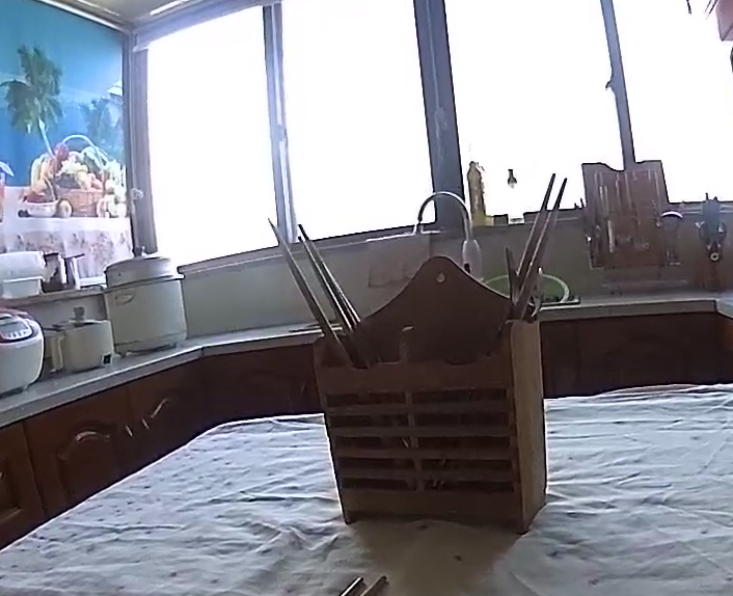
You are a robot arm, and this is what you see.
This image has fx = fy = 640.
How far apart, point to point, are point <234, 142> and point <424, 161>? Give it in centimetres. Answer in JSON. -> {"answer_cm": 82.4}
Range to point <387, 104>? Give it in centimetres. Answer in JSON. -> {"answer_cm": 244.3}
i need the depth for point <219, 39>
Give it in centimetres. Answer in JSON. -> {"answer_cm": 264.7}
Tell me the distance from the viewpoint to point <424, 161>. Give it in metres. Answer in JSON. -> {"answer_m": 2.403}
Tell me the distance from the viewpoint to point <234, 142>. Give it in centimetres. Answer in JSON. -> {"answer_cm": 264.1}
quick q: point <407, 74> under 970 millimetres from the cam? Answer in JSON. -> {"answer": false}
